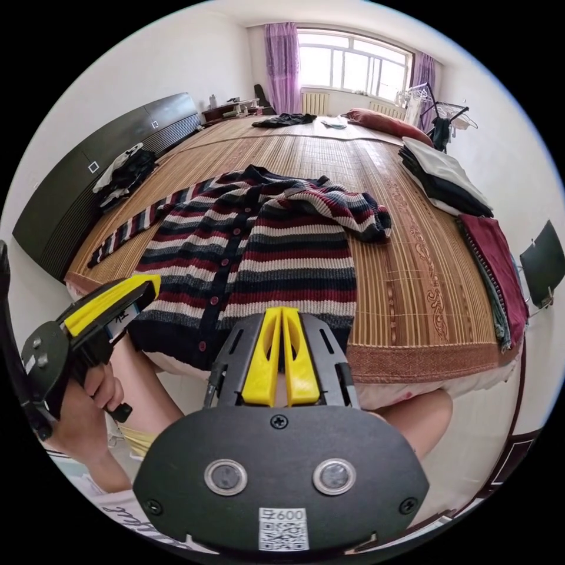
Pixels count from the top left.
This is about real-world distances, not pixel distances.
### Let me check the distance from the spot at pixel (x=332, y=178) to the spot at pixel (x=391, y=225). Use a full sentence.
The straight-line distance between the spot at pixel (x=332, y=178) and the spot at pixel (x=391, y=225) is 0.286 m.

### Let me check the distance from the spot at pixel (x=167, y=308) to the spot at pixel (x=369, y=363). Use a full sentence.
The straight-line distance between the spot at pixel (x=167, y=308) and the spot at pixel (x=369, y=363) is 0.424 m.

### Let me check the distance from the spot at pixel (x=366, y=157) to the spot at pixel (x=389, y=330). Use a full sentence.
The straight-line distance between the spot at pixel (x=366, y=157) and the spot at pixel (x=389, y=330) is 0.748 m.

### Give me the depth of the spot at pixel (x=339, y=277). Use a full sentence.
Relative to the camera, the spot at pixel (x=339, y=277) sits at a depth of 0.312 m.

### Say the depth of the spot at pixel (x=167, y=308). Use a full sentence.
The range from the camera to the spot at pixel (x=167, y=308) is 0.311 m.

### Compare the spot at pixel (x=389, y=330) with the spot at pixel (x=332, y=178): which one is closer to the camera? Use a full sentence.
In the comparison between the spot at pixel (x=389, y=330) and the spot at pixel (x=332, y=178), the closer to the camera is the spot at pixel (x=389, y=330).

